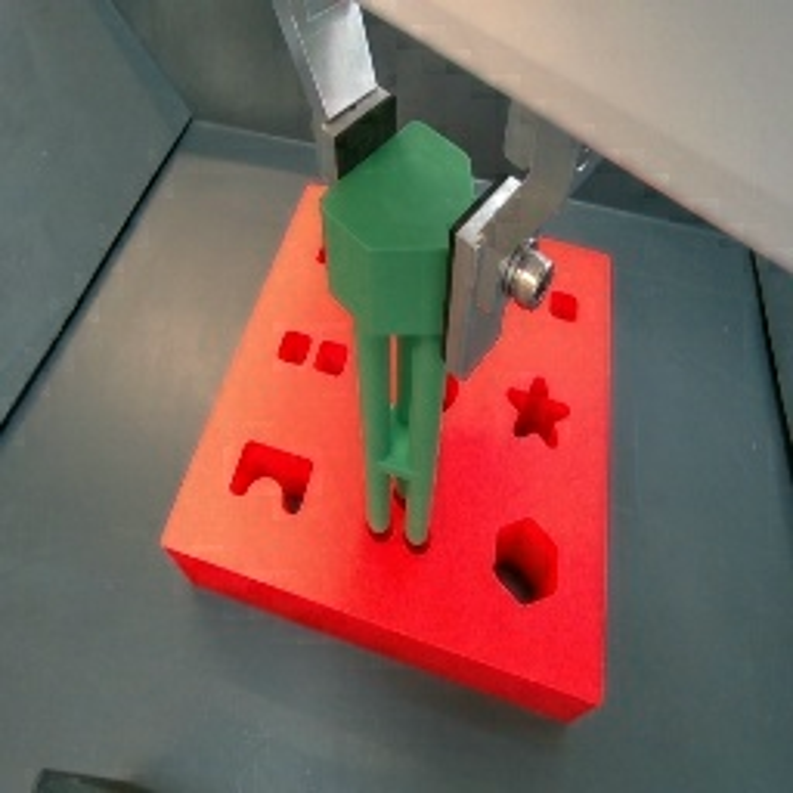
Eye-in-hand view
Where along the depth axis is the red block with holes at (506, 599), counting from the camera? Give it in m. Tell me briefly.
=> Looks like 0.240 m.
